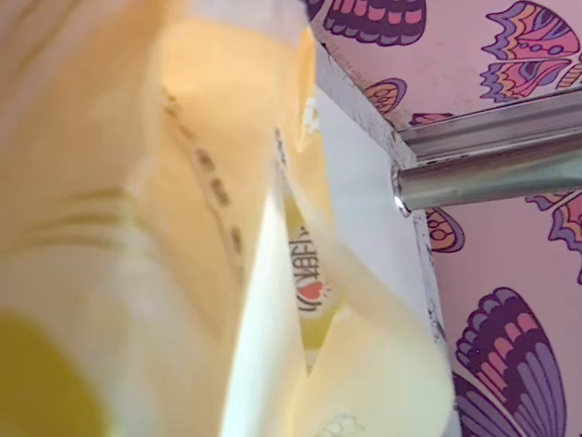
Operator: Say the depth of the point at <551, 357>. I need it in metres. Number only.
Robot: 0.722
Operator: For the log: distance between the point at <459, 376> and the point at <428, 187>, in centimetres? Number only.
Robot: 39.8
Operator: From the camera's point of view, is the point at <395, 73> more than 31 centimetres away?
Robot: Yes
